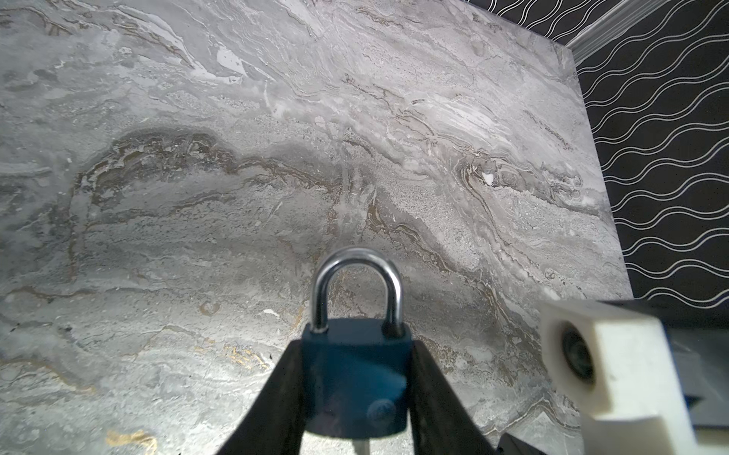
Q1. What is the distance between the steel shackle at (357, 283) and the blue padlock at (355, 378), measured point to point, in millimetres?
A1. 195 millimetres

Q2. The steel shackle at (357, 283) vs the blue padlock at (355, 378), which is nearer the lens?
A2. the blue padlock

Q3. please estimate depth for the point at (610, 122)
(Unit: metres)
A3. 0.521 metres

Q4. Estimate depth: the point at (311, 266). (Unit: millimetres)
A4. 255 millimetres

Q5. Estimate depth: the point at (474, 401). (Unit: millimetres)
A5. 285 millimetres

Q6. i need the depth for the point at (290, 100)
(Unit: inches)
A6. 11.3 inches

